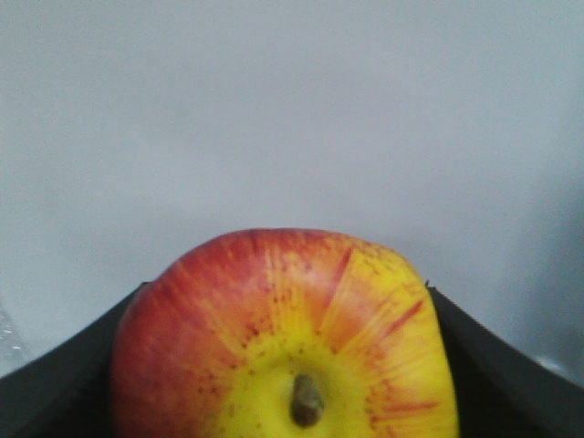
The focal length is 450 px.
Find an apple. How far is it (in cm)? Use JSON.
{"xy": [286, 332], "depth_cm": 7.8}
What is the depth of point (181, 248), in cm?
23.6
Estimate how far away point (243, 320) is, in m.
0.08
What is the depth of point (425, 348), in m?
0.08
